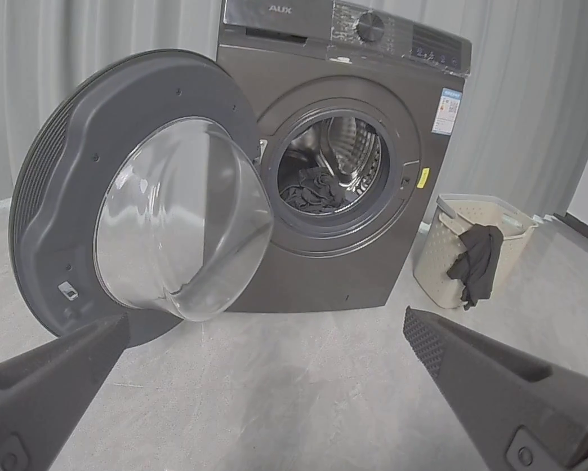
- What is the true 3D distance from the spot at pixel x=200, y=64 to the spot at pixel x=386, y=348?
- 88.7 centimeters
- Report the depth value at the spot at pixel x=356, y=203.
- 82.0 centimeters
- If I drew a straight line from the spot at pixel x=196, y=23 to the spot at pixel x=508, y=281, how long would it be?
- 174.8 centimeters
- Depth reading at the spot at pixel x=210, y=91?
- 35.5 centimeters
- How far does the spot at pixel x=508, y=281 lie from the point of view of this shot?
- 125.9 centimeters
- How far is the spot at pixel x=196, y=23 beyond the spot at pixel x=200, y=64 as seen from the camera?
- 50.3 centimeters
